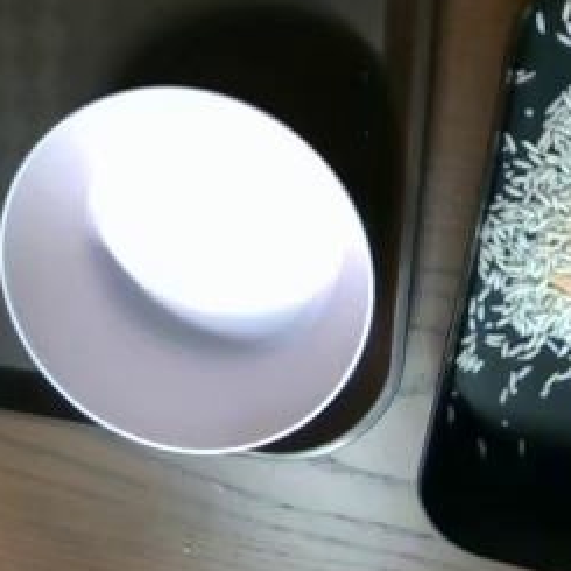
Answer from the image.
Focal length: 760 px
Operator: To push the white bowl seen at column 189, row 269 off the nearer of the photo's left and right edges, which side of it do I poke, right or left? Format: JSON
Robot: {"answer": "right"}
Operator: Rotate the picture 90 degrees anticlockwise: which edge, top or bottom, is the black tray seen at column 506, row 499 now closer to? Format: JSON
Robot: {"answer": "top"}
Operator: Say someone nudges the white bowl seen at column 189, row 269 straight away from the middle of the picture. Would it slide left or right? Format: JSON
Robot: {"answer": "left"}
